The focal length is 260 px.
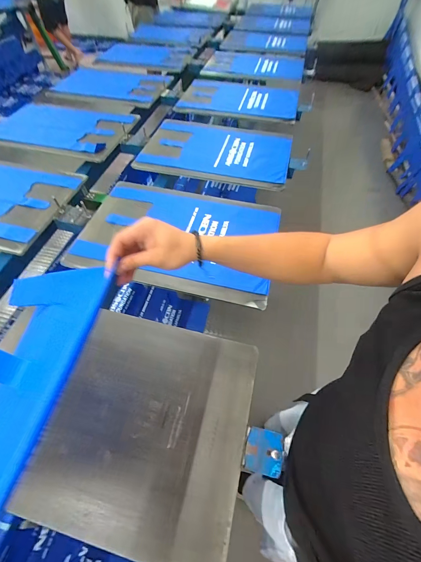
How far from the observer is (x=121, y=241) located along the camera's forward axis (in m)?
0.341

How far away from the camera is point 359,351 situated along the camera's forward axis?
0.996ft

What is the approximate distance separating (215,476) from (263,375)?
52.5 centimetres

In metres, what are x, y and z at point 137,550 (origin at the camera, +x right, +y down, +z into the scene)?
(-0.120, 0.443, 0.430)

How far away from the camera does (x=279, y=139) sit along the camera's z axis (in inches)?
47.29

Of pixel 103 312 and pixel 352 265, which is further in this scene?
pixel 103 312

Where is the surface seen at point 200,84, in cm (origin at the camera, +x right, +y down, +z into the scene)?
(-6.2, -116.3, 154.4)

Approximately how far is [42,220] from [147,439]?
0.765m

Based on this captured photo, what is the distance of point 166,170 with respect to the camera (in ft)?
3.396

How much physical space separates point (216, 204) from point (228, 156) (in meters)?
0.301

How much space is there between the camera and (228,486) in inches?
19.10

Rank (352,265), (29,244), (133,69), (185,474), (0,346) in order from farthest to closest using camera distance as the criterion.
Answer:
(133,69) > (29,244) > (0,346) > (185,474) > (352,265)

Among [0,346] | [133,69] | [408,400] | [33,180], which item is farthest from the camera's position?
[133,69]

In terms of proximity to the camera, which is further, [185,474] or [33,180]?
[33,180]

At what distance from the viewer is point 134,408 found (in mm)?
558

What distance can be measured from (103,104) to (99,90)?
7.9cm

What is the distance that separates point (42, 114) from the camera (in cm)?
134.3

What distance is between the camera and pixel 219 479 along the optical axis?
1.606 feet

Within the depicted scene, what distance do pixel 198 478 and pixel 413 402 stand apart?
0.444 meters

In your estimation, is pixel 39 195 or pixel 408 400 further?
pixel 39 195

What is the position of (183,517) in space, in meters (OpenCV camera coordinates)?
(-0.048, 0.412, 0.455)

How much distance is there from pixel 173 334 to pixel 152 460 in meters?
0.257

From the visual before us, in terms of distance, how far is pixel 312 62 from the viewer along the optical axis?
1901 mm
